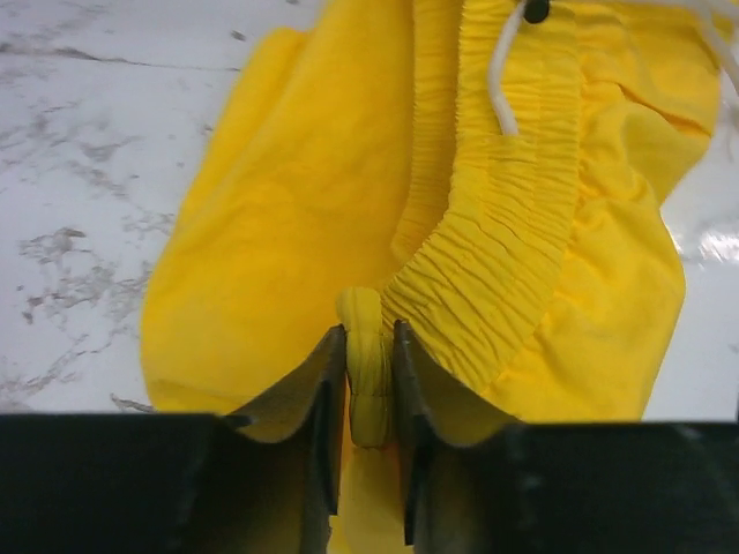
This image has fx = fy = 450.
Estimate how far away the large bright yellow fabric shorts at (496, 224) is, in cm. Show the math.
Actual size ≈ 25.1 cm
Edge pixels: (181, 207), (668, 234)
Size in the image = √((668 - 181)² + (234 - 207)²) = 488 px
Distance from the camera = focal length · actual size / size in the image = 450 · 25.1 / 488 = 23.1 cm
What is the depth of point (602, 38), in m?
0.21
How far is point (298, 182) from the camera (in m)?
0.25
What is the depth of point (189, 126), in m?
0.32
